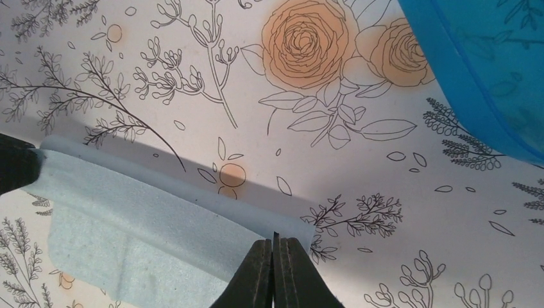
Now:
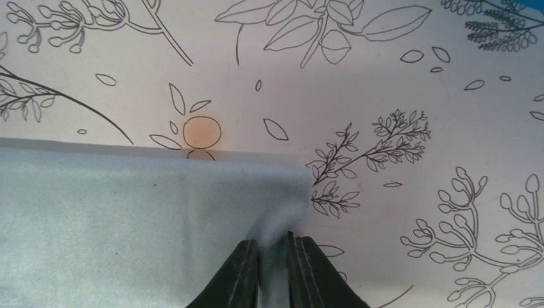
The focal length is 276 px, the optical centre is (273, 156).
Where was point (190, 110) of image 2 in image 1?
[228, 158]
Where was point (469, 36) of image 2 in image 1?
[444, 151]
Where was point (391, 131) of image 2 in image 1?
[370, 208]
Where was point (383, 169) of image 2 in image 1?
[359, 235]
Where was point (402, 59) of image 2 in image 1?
[388, 156]
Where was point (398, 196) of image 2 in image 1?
[367, 260]
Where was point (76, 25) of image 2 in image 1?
[170, 88]
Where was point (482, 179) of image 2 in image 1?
[440, 265]
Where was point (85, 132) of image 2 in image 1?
[157, 156]
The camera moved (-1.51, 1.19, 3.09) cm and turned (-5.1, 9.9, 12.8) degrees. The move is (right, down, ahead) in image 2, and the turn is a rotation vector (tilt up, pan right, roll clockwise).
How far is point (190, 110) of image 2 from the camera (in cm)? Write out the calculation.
Match in image 1: (228, 158)
Lens distortion: small
Without the rotation = (228, 158) rotated by (5.1, -9.9, -12.8) degrees = (176, 149)
Disparity in y = 149 - 110 = 39 px
Pixels from centre = 149 - 156 = -7 px
Depth = (focal length * move down - pixels from centre * move ahead) / disparity = (276 * 1.19 - (-7) * 3.09) / 39 = (328.44 - (-21.63)) / 39 = 350.07 / 39 = 9.0 cm
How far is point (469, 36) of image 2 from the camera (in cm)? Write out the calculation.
Match in image 1: (444, 151)
Lens distortion: small
Without the rotation = (444, 151) rotated by (5.1, -9.9, -12.8) degrees = (378, 98)
Disparity in x = 378 - 469 = -91 px
Pixels from centre = 378 - 273 = 105 px
Depth = (focal length * move right - pixels from centre * move ahead) / disparity = (276 * (-1.51) - 105 * 3.09) / (-91) = (-416.76 - 324.45) / (-91) = -741.21 / (-91) = 8.1 cm
